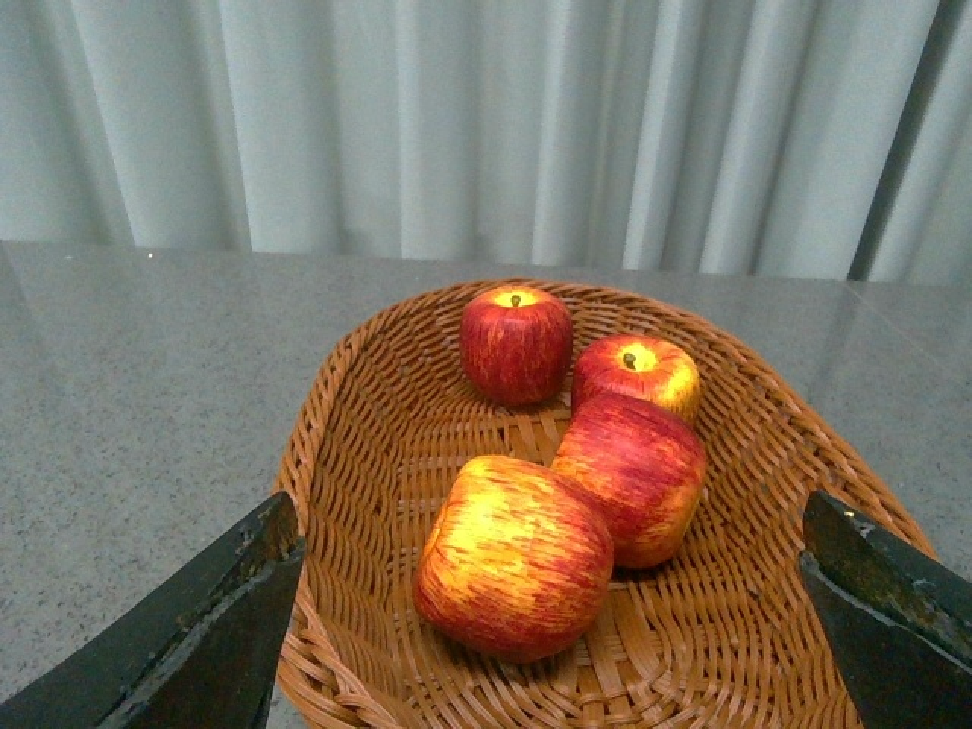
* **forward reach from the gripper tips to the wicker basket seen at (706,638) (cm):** 7.6
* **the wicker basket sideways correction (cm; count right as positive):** 7.9
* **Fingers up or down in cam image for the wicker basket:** down
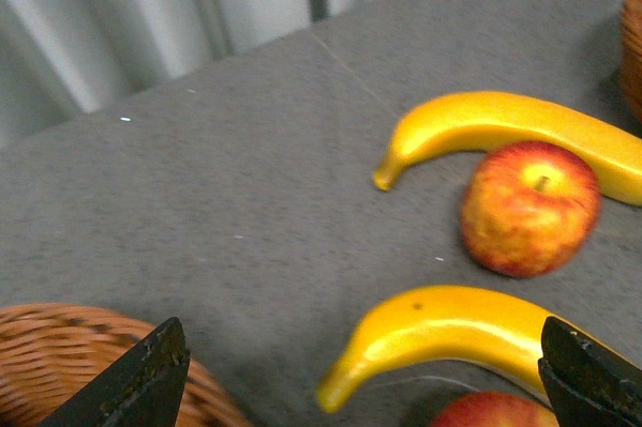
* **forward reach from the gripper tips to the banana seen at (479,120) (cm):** 21.5
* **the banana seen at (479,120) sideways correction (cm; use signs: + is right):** 10.4
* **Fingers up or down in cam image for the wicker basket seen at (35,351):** down
